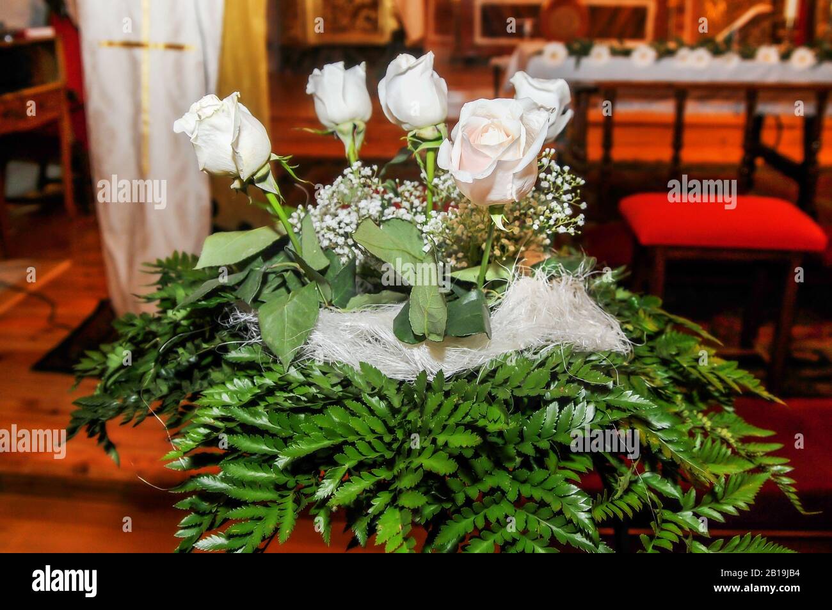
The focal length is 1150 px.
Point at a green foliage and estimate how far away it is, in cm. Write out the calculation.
Pixel: (433, 434)
Edge pixels: (79, 399), (788, 468)
Span in the image = √((788 - 79)² + (468 - 399)²) = 712 px
True span ≈ 56.1 cm
Depth = focal length · true span / span in the image = 1150 · 56.1 / 712 = 90.6 cm
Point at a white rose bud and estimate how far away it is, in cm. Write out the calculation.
Pixel: (495, 150)
Edge pixels: (465, 196), (529, 99)
Span in the image = √((529 - 465)² + (196 - 99)²) = 116 px
True span ≈ 8.6 cm
Depth = focal length · true span / span in the image = 1150 · 8.6 / 116 = 85.3 cm
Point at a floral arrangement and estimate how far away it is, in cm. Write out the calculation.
Pixel: (424, 353)
Edge pixels: (159, 283), (778, 448)
Span in the image = √((778 - 159)² + (448 - 283)²) = 641 px
True span ≈ 52.1 cm
Depth = focal length · true span / span in the image = 1150 · 52.1 / 641 = 93.5 cm
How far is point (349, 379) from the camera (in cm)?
93.9
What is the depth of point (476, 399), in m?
0.906
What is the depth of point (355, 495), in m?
0.850
